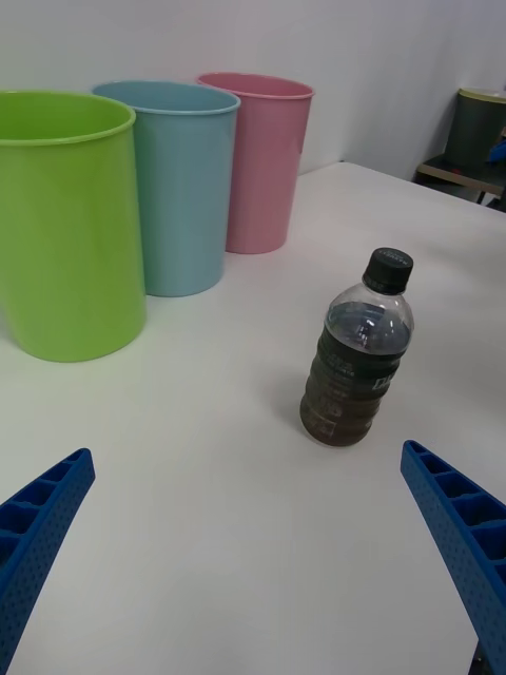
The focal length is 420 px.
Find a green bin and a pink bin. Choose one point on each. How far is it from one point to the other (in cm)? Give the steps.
Green bin: at (66, 227), depth ≈ 34.3 cm
Pink bin: at (258, 158), depth ≈ 55.2 cm
Offset across the image ≈ 22.1 cm
Depth offset = 55.2 − 34.3 = 20.9 cm
Straight-line distance = √(offset across the image² + depth offset²) = √(22.1² + 20.9²) = 30.4 cm
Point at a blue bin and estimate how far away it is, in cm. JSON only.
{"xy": [181, 184], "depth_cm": 44.7}
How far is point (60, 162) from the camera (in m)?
0.31
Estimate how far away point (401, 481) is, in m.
0.36
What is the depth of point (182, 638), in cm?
25.9
